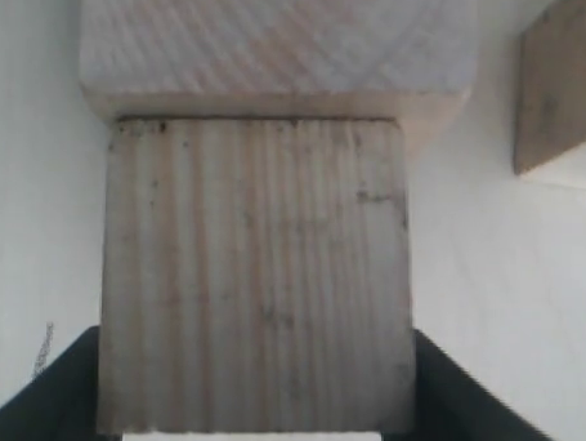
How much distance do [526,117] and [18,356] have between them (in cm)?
13.3

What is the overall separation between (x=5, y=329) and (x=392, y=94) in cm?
11.4

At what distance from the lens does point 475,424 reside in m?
0.079

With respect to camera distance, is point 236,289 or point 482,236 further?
point 482,236

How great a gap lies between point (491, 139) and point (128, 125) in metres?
0.101

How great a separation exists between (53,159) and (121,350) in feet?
0.281

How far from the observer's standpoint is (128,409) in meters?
0.084

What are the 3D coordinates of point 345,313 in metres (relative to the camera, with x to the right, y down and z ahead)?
(0.007, 0.013, 0.088)

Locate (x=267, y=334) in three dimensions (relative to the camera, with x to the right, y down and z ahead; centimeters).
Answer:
(-0.4, 1.6, 8.7)

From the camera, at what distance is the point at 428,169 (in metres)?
0.157

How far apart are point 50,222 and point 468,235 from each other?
3.99 inches

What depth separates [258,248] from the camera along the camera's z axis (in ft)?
0.288

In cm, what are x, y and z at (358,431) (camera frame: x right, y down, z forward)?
(0.9, 2.8, 8.7)

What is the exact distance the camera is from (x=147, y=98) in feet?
0.268

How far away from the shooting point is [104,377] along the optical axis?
8.5 centimetres

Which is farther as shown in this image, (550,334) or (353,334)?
(550,334)

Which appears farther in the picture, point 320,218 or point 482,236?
point 482,236

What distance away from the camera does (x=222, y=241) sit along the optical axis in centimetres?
8.7

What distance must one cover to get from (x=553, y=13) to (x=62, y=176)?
0.121m

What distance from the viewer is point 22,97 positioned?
0.514 ft

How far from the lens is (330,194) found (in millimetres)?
89
